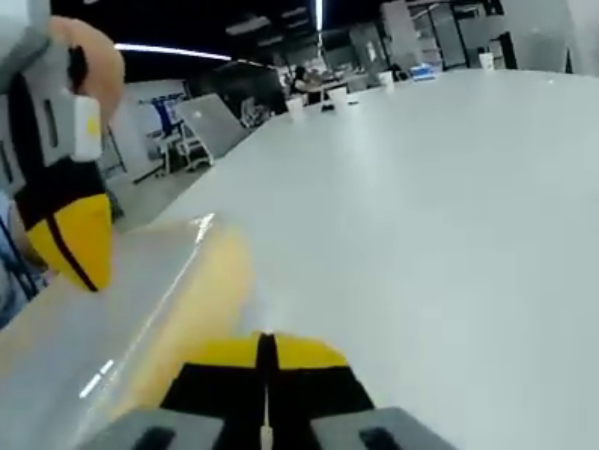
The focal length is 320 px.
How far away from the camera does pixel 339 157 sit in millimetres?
553

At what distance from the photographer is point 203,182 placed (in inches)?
27.53

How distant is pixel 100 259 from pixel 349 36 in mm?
6297

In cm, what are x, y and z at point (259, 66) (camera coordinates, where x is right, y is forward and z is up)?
(-69.6, 529.9, 291.2)

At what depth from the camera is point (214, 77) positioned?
5.348 meters

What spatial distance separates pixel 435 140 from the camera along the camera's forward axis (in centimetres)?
46.9

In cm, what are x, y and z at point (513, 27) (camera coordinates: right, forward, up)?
(230.5, 223.1, 192.9)

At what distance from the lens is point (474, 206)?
262mm

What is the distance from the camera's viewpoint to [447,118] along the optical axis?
0.583 metres

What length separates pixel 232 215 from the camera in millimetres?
435

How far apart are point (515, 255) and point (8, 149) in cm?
32.8

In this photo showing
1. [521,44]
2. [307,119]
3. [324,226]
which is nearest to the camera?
[324,226]

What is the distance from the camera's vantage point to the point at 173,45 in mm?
4427

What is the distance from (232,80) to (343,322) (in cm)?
595.8

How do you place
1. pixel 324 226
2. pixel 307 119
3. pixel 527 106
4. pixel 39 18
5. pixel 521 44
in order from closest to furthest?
pixel 39 18, pixel 324 226, pixel 527 106, pixel 307 119, pixel 521 44

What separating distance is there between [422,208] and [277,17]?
6.096m

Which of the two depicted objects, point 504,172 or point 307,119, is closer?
point 504,172

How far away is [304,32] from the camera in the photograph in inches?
206.30

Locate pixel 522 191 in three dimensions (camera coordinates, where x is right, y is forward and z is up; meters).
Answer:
(0.217, 0.250, 0.026)

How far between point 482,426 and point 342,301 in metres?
0.129

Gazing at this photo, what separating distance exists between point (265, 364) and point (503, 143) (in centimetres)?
43.4

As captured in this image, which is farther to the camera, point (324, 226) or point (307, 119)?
point (307, 119)

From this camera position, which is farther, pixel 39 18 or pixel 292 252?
pixel 292 252
